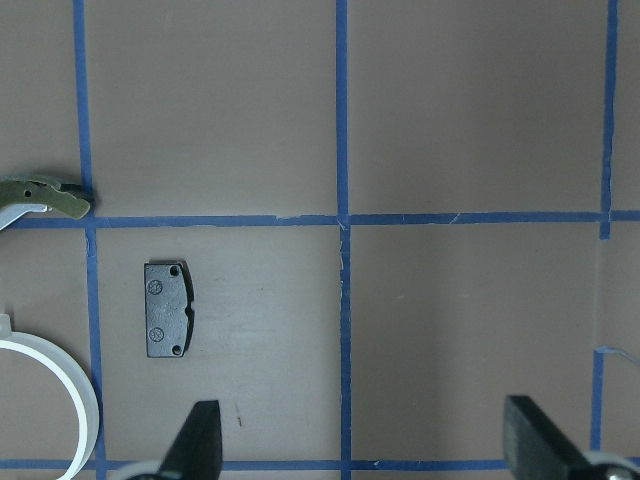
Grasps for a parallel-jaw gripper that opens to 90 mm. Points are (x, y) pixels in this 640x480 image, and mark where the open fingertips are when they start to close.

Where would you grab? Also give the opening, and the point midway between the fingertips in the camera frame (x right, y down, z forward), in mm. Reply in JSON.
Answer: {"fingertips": [[137, 308], [204, 309]], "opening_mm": 64, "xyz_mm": [-146, 66, 438]}

